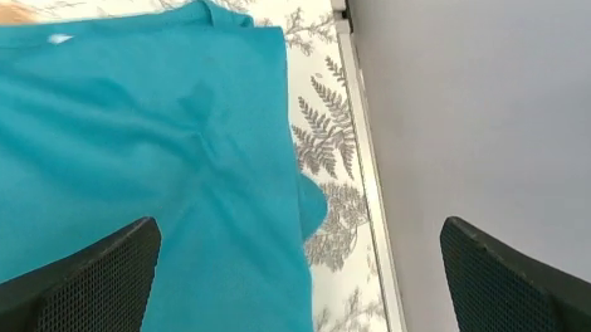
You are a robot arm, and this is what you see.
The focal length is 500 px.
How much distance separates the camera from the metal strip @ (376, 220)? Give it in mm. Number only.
353

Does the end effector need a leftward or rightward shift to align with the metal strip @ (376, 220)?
right

